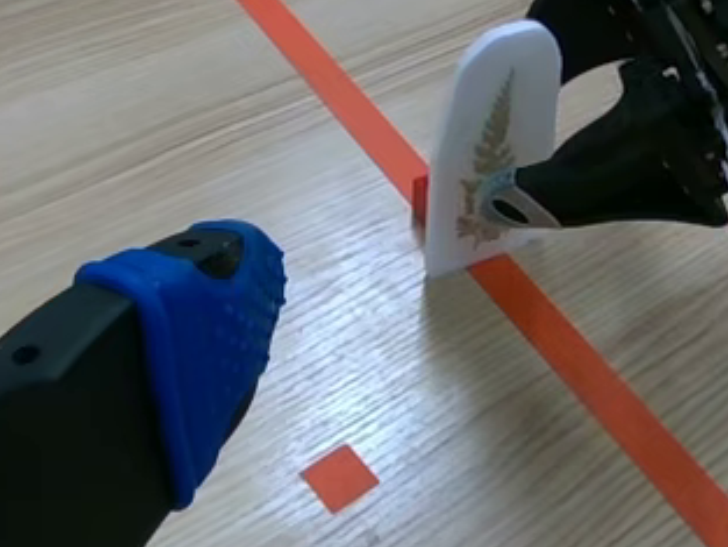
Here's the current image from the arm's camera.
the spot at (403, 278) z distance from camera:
0.381 meters
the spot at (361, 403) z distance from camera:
0.345 meters
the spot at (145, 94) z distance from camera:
0.444 meters
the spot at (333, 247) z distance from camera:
0.390 meters
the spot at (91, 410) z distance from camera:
0.094 meters
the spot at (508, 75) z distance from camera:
0.294 meters
